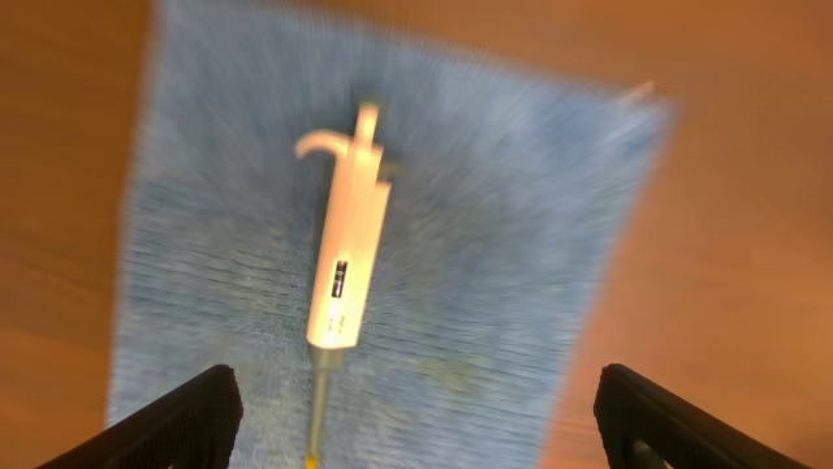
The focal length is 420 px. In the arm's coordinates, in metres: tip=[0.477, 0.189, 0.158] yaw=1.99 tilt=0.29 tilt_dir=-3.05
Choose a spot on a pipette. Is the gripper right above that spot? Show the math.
Pipette: pixel (348, 261)
Where the gripper would land: (400, 245)
Gap right in the picture ≈ -0.029 m
Gap up in the picture ≈ -0.004 m
Picture right, in the arm's axes = (cos(yaw), sin(yaw)) = (cos(1.99), sin(1.99)) = (-0.407, 0.913)
Picture up, in the arm's axes = (-sin(yaw), cos(yaw)) = (-0.913, -0.407)
Move = gap right × picture right + gap up × picture up = -0.029 × (-0.407, 0.913) + (-0.004) × (-0.913, -0.407) = (0.015, -0.025) m
Target = tip + move = (0.477, 0.189) + (0.015, -0.025) = (0.492, 0.164) m
Length of the move = √(0.015² + (-0.025)²) = 0.029 m
Lined up (within 0.02 m)? 0.029 ≥ 0.02, so no
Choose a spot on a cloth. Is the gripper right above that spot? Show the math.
Cloth: pixel (522, 261)
Where the gripper would land: (400, 245)
Gap right in the picture ≈ 0.075 m
Gap up in the picture ≈ -0.011 m
Picture right, in the arm's axes = (cos(yaw), sin(yaw)) = (cos(1.99), sin(1.99)) = (-0.407, 0.913)
Picture up, in the arm's axes = (-sin(yaw), cos(yaw)) = (-0.913, -0.407)
Move = gap right × picture right + gap up × picture up = 0.075 × (-0.407, 0.913) + (-0.011) × (-0.913, -0.407) = (-0.020, 0.073) m
Target = tip + move = (0.477, 0.189) + (-0.020, 0.073) = (0.457, 0.262) m
Length of the move = √((-0.020)² + 0.073²) = 0.076 m
Lined up (within 0.02 m)? 0.076 ≥ 0.02, so no
